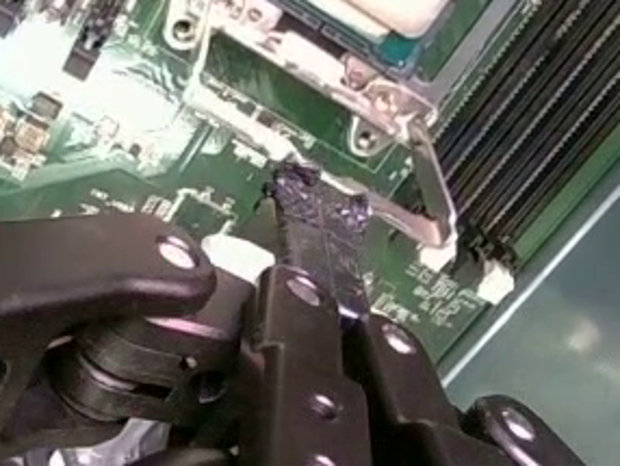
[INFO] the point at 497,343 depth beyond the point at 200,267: 14.0 cm
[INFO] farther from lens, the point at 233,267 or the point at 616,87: the point at 616,87
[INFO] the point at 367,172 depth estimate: 23.9 cm
